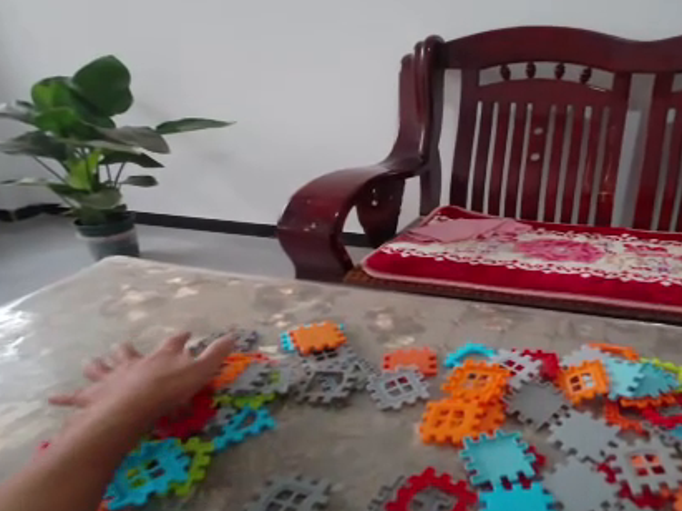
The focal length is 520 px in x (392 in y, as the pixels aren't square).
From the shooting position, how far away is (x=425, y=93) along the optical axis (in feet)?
4.22

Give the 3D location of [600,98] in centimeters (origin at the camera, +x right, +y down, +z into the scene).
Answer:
(63.9, -52.5, 115.6)

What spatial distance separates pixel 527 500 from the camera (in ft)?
1.26

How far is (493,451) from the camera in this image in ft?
1.41

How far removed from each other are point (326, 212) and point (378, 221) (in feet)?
0.89

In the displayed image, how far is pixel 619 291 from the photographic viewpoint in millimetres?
833

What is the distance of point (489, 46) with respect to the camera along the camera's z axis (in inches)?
48.17

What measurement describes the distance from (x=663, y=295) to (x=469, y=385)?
0.53 m

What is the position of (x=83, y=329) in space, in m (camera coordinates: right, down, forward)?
(-0.289, 0.110, 0.747)

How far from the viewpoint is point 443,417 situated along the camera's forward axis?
476 millimetres

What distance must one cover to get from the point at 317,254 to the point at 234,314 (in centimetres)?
35.4

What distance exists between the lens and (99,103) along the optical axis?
5.938 ft

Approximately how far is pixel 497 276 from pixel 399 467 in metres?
0.57

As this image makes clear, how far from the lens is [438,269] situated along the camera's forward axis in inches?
39.42

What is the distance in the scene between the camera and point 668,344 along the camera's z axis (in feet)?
1.72

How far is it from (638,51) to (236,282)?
3.705 ft

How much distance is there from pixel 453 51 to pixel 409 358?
3.653 ft

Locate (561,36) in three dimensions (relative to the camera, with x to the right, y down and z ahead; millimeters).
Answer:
(535, -726, 1148)
